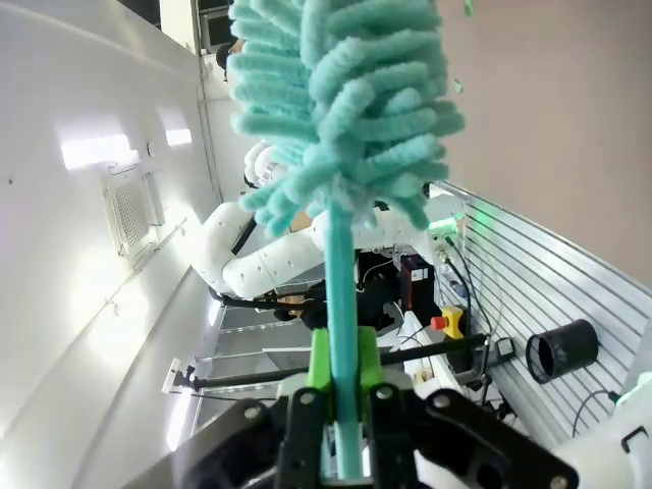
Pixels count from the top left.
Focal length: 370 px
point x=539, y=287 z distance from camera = 61 centimeters
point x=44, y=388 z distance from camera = 148 centimeters
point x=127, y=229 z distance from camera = 281 centimeters
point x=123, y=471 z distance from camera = 202 centimeters
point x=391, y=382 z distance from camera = 12 centimeters
